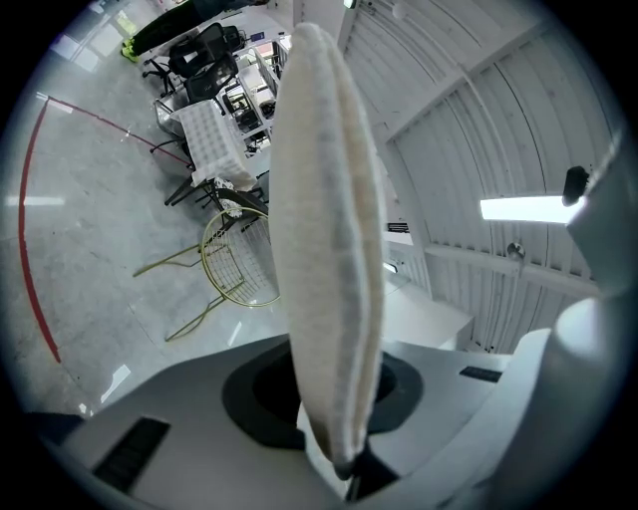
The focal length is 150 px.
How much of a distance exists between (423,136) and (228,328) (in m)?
2.957

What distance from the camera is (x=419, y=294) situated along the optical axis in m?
2.889

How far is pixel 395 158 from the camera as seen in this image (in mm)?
1986

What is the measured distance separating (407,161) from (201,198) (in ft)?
9.090

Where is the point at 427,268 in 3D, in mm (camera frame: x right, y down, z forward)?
(1963, 258, 2373)

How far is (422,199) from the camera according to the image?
2055 mm

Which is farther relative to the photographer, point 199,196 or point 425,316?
point 425,316

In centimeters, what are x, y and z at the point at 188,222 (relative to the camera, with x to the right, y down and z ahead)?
(-107.8, -26.4, 101.4)

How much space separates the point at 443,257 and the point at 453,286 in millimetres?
564

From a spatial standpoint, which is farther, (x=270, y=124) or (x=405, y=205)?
(x=405, y=205)

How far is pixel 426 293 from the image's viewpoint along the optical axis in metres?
2.786

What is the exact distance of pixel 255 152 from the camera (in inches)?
71.18

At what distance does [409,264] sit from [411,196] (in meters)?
1.756

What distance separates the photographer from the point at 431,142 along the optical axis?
1375 millimetres

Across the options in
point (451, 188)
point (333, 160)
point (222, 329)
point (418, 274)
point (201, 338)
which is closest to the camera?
point (333, 160)

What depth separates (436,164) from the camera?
59.13 inches

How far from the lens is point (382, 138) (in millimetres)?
1893

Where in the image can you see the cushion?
(329, 250)

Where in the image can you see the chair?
(237,262)
